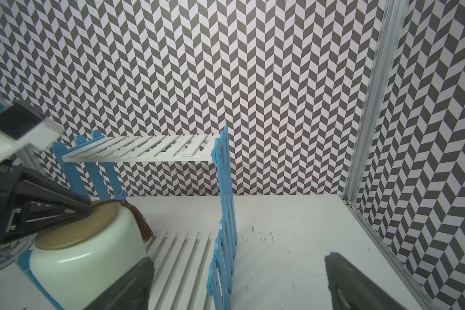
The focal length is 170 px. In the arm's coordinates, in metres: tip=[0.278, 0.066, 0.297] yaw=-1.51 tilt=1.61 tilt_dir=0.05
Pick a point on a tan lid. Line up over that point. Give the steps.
Tan lid: pixel (60, 238)
Spot straight below the gripper: below the picture
Gap right in the picture ≈ -0.239 m
Gap up in the picture ≈ 0.109 m
Picture right, in the arm's axes = (cos(yaw), sin(yaw)) = (cos(-1.51), sin(-1.51)) = (0.061, -0.998)
Picture up, in the arm's axes = (-sin(yaw), cos(yaw)) = (0.998, 0.061)
Move = gap right * picture right + gap up * picture up = -0.239 * (0.061, -0.998) + 0.109 * (0.998, 0.061) = (0.094, 0.245) m
New position = tip + move = (0.278, 0.066) + (0.094, 0.245) = (0.372, 0.311) m
Distance to move = sqrt(0.094^2 + 0.245^2) = 0.262 m
Already lined up (within 0.02 m)? 0.262 >= 0.02, so no
